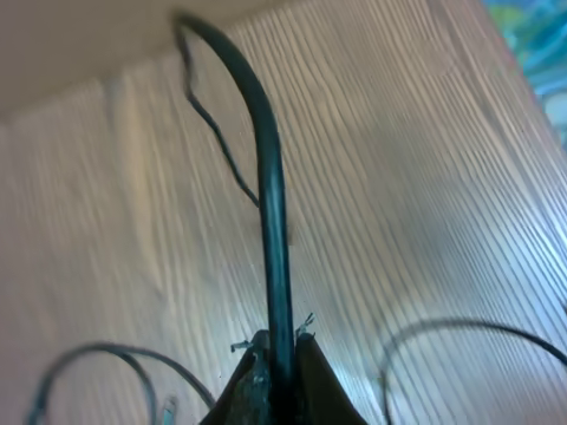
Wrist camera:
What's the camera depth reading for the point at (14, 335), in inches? 15.9 in
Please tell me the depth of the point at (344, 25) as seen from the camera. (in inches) 16.2 in
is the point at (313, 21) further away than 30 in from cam no
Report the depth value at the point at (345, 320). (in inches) 14.2 in
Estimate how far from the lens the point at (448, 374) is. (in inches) 13.4 in
